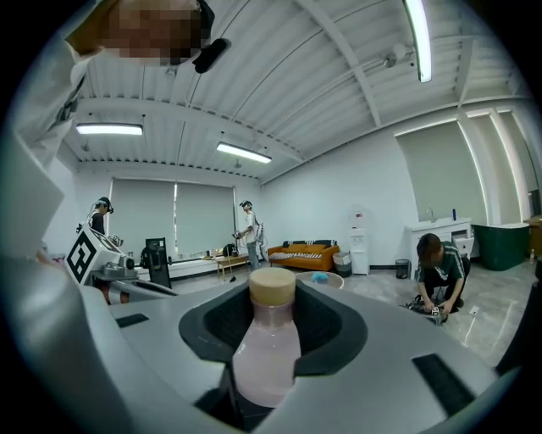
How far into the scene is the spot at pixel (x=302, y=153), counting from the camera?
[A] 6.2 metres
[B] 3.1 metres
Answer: B
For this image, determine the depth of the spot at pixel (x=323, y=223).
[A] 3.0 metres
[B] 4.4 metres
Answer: A
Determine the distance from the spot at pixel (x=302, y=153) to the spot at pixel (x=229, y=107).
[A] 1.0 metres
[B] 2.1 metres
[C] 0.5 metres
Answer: B
